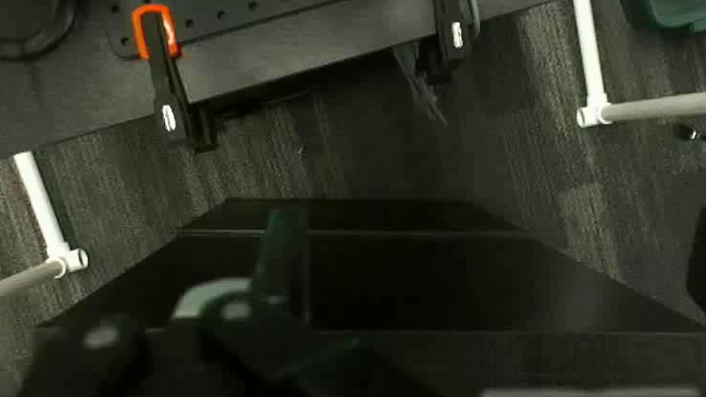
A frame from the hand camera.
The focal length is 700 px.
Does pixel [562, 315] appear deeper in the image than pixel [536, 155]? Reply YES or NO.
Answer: NO
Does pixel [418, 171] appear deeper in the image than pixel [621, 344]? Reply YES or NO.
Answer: YES
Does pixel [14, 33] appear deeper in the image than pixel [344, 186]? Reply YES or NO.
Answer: NO
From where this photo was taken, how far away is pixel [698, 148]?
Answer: From the lens, pixel [698, 148] is about 1.44 m away.
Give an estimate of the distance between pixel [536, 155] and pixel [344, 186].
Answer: Measured in 3D, the distance from pixel [536, 155] to pixel [344, 186] is 0.41 m.
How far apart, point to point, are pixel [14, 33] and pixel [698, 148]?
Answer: distance from pixel [14, 33] to pixel [698, 148] is roughly 1.34 m
